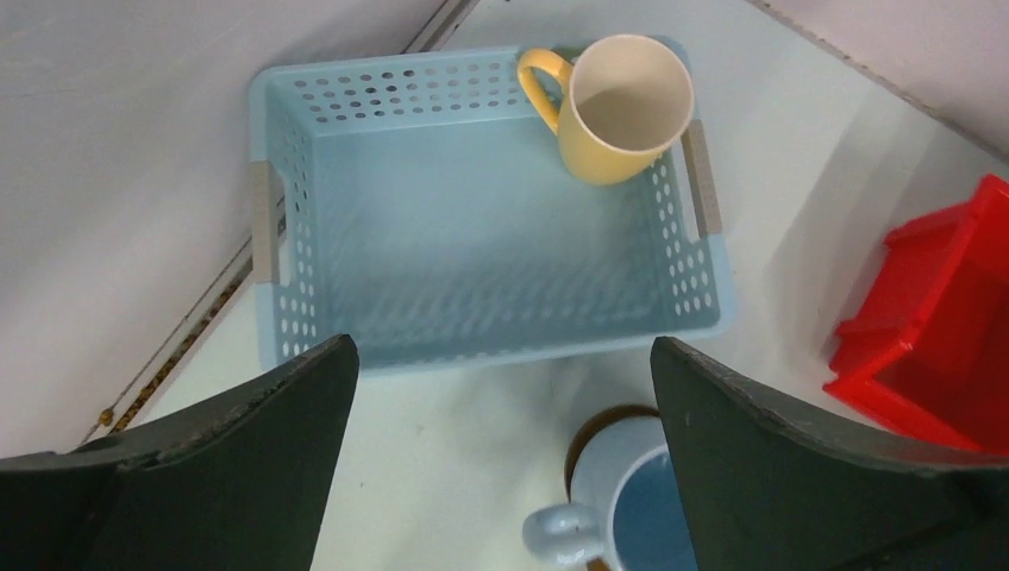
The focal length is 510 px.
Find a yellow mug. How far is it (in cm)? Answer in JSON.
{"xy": [625, 113], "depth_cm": 37.9}
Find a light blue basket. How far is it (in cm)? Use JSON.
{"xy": [474, 261], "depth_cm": 40.3}
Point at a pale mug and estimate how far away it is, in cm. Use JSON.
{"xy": [621, 475], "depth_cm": 27.8}
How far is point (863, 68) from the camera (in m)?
0.456
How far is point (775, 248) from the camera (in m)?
0.420
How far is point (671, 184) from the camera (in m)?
0.376
